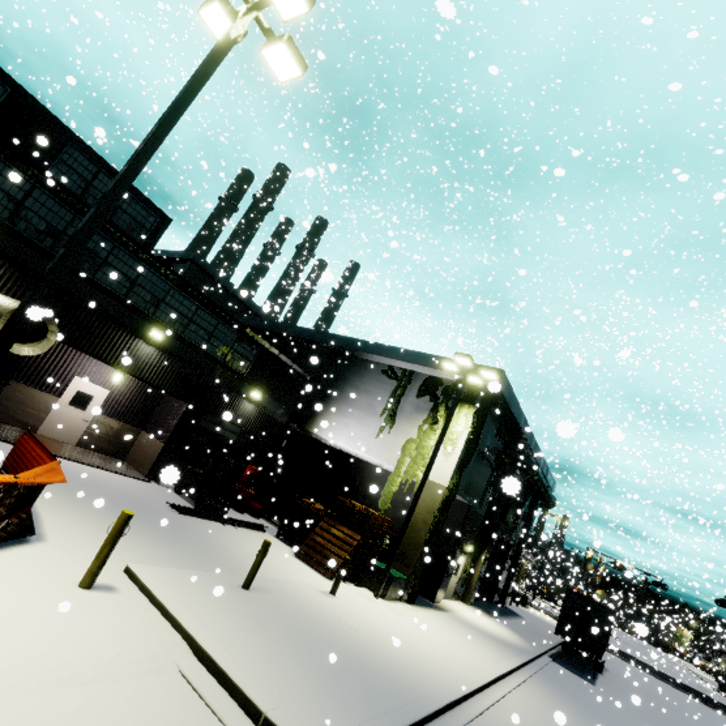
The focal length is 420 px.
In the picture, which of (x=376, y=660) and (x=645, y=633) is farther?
(x=376, y=660)

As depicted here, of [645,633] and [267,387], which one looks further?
[267,387]

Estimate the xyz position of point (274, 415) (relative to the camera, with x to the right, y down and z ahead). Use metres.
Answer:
(-4.71, 2.89, 22.29)

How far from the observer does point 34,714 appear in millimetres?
4318

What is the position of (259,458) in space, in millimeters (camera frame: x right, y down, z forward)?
(-5487, 5143, 22017)

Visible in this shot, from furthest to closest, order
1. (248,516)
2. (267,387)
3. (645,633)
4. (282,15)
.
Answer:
(267,387)
(248,516)
(282,15)
(645,633)

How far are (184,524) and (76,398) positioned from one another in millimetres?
7386

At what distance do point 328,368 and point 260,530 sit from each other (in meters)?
10.4

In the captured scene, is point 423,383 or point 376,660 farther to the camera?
point 423,383

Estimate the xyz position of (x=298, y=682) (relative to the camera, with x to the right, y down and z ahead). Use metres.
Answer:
(-1.08, 5.37, 6.92)

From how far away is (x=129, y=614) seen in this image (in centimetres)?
682

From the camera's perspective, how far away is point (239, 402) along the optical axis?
20.3m

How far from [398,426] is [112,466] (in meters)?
12.6

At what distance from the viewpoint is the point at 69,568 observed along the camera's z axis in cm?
734

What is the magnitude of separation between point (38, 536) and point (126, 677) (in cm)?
406

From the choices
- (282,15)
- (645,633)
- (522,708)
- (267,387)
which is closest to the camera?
(645,633)

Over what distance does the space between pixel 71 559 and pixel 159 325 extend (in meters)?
10.5

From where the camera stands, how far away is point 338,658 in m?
8.60

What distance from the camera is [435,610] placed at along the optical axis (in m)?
18.4

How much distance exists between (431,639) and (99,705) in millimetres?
11293

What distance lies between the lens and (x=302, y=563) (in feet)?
52.1

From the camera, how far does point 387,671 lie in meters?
9.13

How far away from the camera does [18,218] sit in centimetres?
1265
